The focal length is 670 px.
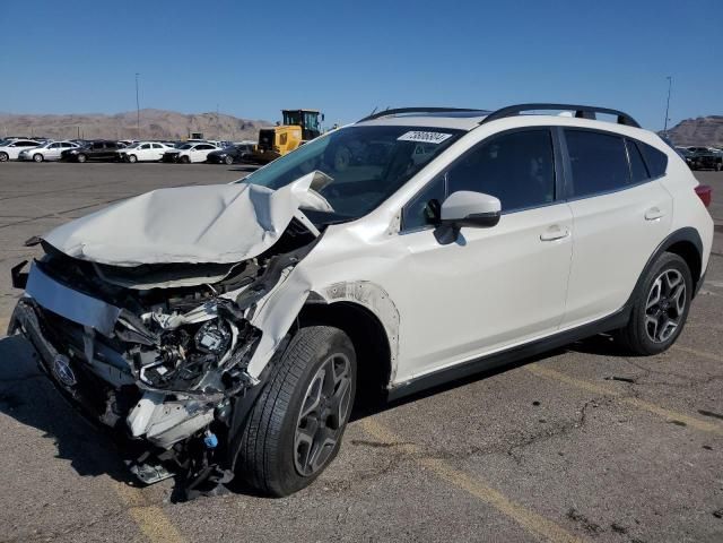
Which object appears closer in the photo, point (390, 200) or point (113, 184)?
point (390, 200)

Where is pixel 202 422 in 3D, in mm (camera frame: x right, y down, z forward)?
(-660, 627, 2770)

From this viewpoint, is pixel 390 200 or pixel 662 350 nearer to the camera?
pixel 390 200

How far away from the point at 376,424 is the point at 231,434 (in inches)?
49.9

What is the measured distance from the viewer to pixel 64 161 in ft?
143

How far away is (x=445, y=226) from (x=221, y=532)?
1.86 m

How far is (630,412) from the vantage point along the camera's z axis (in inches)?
168

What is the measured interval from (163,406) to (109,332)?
384mm

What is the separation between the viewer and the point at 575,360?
5184 mm

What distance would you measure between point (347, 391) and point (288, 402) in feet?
1.67

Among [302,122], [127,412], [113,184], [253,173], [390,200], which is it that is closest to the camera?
[127,412]

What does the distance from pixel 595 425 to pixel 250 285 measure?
2379mm

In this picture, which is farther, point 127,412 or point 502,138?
point 502,138

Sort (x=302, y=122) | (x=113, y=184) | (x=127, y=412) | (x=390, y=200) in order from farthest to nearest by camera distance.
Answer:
1. (x=302, y=122)
2. (x=113, y=184)
3. (x=390, y=200)
4. (x=127, y=412)

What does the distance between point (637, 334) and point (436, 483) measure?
246 cm

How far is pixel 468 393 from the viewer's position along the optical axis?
4453 millimetres

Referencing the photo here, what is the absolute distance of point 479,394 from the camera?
14.6ft

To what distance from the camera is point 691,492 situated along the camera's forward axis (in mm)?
3311

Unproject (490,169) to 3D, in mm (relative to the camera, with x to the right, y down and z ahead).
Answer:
(767, -606, 3949)

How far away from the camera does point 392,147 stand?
4.08 m

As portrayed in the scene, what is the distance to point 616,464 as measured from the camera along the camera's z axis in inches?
141

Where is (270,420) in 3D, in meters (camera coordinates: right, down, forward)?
(-0.39, 0.64, 2.88)

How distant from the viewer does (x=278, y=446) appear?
9.53ft
